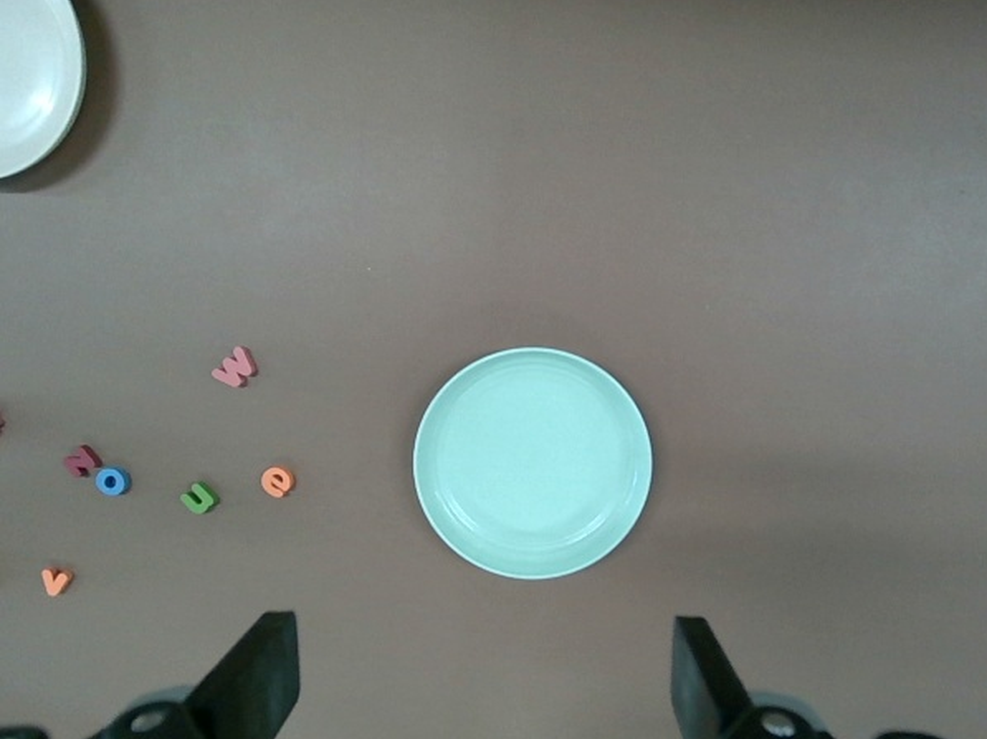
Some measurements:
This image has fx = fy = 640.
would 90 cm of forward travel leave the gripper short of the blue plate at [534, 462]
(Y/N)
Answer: N
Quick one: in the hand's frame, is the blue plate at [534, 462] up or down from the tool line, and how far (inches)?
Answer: Down by 1.6 in
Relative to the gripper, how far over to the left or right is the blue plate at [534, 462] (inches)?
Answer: Right by 0.6 in
